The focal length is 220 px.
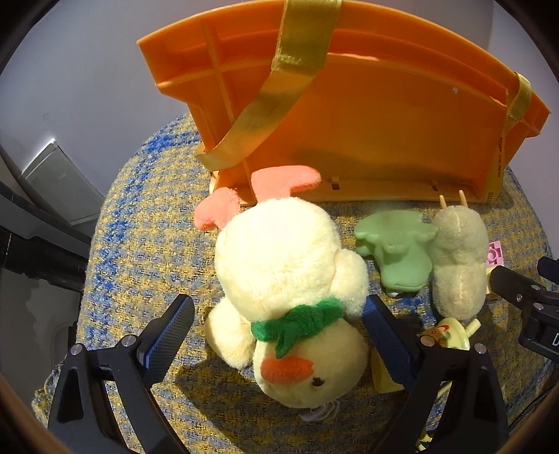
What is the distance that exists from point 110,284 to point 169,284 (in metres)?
0.063

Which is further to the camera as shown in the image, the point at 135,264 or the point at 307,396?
the point at 135,264

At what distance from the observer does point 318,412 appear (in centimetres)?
8.4

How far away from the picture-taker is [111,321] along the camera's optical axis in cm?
11.6

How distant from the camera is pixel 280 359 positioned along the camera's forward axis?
0.075 metres

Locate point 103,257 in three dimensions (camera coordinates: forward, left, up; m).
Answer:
(0.143, 0.155, -0.021)

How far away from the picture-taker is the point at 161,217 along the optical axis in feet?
0.516

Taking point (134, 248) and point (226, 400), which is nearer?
point (226, 400)

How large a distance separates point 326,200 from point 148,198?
0.510ft

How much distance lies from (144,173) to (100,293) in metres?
0.128

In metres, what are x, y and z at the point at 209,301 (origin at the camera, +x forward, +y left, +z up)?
(0.126, 0.044, -0.042)

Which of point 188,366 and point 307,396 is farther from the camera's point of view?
point 188,366

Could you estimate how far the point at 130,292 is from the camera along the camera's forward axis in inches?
5.05

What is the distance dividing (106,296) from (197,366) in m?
0.098

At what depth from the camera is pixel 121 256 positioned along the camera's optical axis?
143 millimetres

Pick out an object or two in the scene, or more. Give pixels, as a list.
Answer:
- orange crate (349, 115)
- green rubber toy (398, 251)
- small yellow toy (451, 335)
- beige plush (458, 262)
- yellow plush duck (290, 290)

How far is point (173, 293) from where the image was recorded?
0.128 metres

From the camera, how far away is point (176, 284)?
13.1cm
